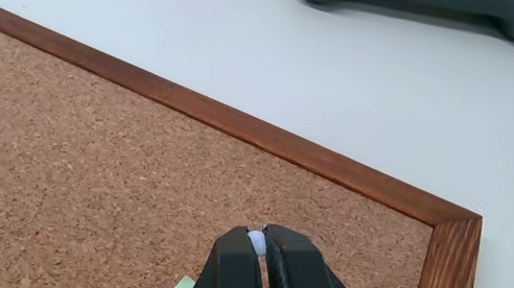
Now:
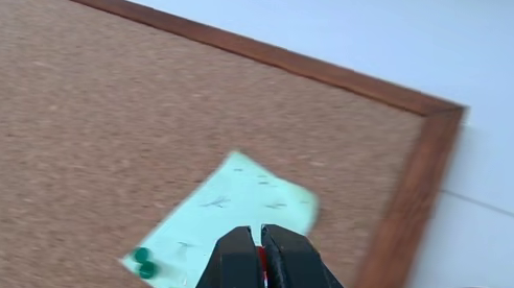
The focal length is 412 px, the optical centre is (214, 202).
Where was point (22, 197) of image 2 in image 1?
out of view
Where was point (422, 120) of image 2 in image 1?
[429, 232]
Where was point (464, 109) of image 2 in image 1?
[476, 219]
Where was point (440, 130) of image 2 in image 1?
[452, 250]
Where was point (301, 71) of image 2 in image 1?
[278, 152]
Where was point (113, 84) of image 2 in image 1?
[29, 152]
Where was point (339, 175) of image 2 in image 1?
out of view
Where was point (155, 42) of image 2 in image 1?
[94, 95]
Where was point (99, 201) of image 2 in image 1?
out of view
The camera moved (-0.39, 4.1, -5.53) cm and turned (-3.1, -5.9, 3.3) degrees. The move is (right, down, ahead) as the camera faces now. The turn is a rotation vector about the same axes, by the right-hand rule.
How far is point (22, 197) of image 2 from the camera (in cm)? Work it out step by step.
In image 1: out of view, so can't triangulate
Estimated depth ≈ 18.2 cm
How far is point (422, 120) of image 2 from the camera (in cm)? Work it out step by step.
In image 1: (429, 232)
Lens distortion: small
Without the rotation = (429, 232) rotated by (3.1, 5.9, -3.3) degrees = (487, 196)
Shift in y = 196 − 120 = 76 px
Pixels from centre = 196 − 202 = -6 px
Depth = (focal length × move down − pixels from centre × move ahead) / shift = (412 × 4.1 − (-6) × (-5.53)) / 76 = (1689.2 − 33.18) / 76 = 1656.02 / 76 = 21.8 cm
